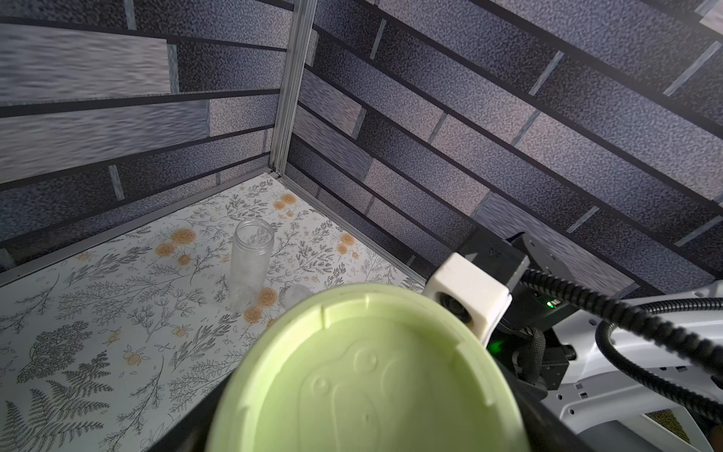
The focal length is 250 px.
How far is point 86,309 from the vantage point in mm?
369

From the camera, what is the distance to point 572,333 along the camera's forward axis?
0.238m

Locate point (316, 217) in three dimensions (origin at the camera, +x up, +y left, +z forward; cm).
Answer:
(1.9, 13.5, 70.3)

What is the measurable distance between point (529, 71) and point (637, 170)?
0.843 feet

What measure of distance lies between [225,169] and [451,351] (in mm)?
731

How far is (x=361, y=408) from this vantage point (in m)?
0.069

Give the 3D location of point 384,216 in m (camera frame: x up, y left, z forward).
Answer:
(0.023, -0.057, 0.740)

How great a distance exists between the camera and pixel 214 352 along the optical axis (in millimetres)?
395

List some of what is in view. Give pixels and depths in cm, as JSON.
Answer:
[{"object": "tall slim jar", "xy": [252, 262], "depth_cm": 37.1}]

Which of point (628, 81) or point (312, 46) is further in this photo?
point (312, 46)

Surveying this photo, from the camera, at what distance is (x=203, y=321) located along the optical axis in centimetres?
41.8

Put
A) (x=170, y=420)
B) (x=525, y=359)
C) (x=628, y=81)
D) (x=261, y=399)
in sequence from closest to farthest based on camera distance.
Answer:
1. (x=261, y=399)
2. (x=525, y=359)
3. (x=170, y=420)
4. (x=628, y=81)

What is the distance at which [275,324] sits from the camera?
0.075 meters

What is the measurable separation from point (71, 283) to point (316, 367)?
53.0cm

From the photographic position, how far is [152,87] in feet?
1.398

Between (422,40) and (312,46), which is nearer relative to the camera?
(422,40)

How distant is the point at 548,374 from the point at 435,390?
0.237 m

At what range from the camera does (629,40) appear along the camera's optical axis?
1.299 ft
